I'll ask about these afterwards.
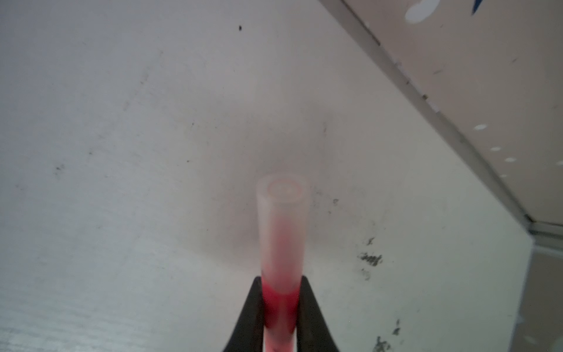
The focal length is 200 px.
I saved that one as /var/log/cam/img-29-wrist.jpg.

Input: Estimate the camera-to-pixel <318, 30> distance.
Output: It's 14.9cm away.
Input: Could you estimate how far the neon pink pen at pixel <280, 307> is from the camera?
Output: Close to 7.2cm.
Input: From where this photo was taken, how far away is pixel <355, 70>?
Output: Approximately 16.5cm.
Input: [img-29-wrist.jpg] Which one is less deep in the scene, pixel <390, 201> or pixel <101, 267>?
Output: pixel <101, 267>
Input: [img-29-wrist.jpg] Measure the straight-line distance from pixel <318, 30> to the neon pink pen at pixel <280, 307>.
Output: Straight line: 16.8cm.
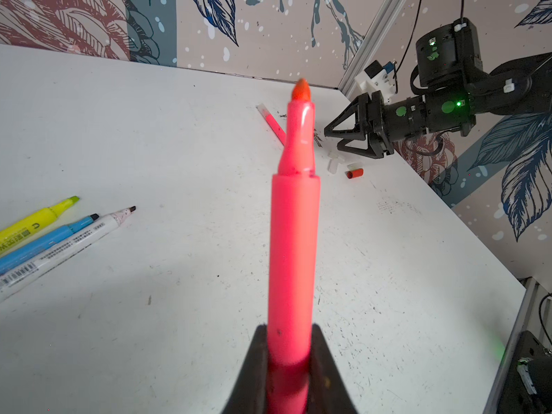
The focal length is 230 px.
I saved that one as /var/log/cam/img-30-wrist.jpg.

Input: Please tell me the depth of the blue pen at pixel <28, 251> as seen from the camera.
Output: The depth is 20.9cm.
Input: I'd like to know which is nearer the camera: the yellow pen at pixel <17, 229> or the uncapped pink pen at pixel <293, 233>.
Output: Should be the uncapped pink pen.
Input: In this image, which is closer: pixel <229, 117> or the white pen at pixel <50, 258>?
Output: I'd say the white pen at pixel <50, 258>.
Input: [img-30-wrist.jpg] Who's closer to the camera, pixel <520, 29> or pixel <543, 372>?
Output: Pixel <543, 372>, it seems.
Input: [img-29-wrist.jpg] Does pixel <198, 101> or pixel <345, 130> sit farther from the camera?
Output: Pixel <345, 130> is further.
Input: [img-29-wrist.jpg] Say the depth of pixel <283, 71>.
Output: Somewhere near 13.8cm.
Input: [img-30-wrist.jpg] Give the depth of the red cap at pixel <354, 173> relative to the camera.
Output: It's roughly 48.2cm from the lens.
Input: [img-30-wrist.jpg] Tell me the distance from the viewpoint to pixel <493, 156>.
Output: Approximately 53.8cm.
